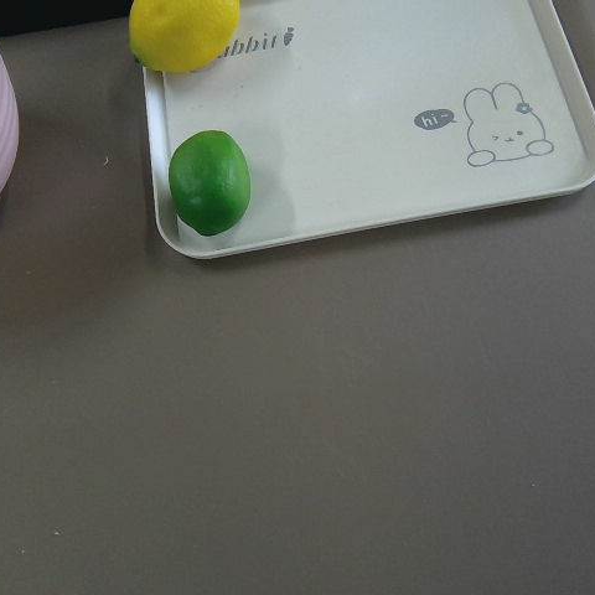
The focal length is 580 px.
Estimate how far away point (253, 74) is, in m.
0.436
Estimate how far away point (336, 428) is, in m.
0.353
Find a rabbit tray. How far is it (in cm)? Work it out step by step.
Pixel: (401, 187)
Edge pixels: (149, 142), (577, 65)
Span in the image = √((577 − 149)² + (142 − 65)²) = 435 px
Physical span ≈ 31.0 cm
Distance from the camera = focal length × physical span ÷ span in the image = 580 × 31.0 ÷ 435 = 41.3 cm
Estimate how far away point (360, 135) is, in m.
0.414
